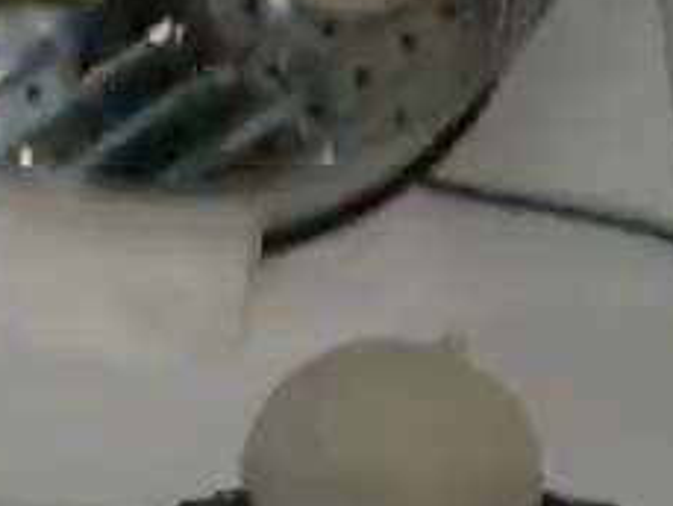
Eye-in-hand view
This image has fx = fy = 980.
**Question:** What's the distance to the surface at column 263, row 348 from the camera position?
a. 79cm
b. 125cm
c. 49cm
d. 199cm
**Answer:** c

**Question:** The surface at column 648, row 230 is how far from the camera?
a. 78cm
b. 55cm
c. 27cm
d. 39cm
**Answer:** b

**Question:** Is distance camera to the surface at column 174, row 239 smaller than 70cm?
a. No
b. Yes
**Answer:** b

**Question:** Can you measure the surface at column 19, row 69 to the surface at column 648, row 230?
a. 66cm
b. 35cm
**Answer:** b

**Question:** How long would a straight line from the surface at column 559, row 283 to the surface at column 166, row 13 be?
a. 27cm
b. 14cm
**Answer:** a

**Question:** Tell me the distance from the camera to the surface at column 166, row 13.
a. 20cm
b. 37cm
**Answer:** b

